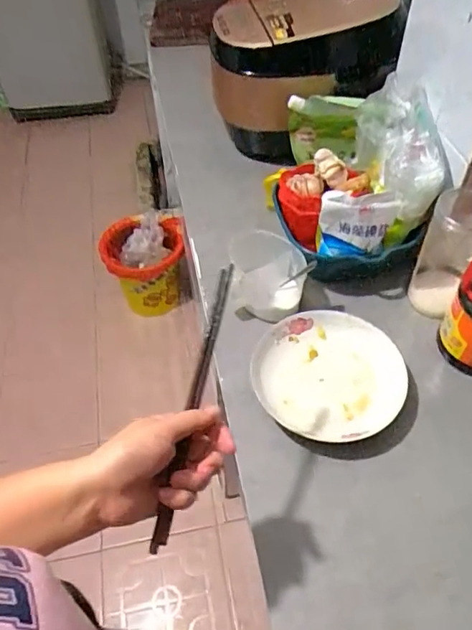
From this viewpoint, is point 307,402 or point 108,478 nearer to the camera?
point 108,478

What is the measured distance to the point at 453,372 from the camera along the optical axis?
0.66 meters

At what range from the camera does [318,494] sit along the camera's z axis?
0.57 m

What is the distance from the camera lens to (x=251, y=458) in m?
0.61

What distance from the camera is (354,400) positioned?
2.050ft

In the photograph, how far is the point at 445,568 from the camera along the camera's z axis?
516 millimetres

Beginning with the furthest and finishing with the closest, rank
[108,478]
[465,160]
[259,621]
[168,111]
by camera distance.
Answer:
[168,111]
[259,621]
[465,160]
[108,478]

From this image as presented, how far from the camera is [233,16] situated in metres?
0.85

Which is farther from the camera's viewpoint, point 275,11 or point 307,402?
point 275,11

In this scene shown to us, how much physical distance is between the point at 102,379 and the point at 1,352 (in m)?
0.40

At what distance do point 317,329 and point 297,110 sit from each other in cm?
37.4

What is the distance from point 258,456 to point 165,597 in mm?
767

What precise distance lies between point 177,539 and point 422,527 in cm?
86.0

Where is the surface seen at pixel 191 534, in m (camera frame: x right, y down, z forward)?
(-0.112, 0.555, 1.261)

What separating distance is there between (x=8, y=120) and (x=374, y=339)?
2200 millimetres

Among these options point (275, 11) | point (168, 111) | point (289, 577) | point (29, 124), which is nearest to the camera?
point (289, 577)

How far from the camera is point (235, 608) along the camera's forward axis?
1132mm

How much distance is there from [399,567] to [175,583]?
83.3cm

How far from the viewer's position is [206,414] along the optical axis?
41.6 cm

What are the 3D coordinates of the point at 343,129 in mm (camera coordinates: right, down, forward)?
(178, -306, 821)

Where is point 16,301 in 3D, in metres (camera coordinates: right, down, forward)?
(-0.900, -0.054, 2.037)

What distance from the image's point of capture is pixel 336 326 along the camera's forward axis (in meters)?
0.69

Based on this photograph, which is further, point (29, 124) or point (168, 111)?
point (29, 124)
